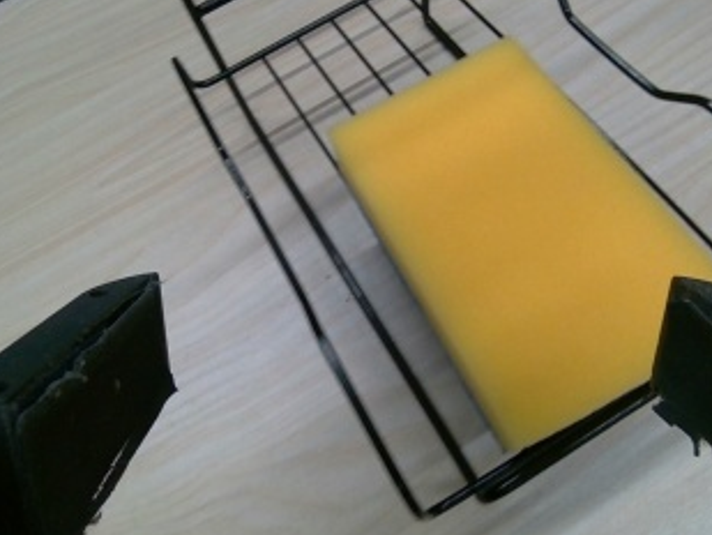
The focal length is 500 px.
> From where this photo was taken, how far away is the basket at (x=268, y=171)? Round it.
24 centimeters
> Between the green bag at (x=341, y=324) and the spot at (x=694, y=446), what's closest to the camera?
This image doesn't seem to have a green bag in it.
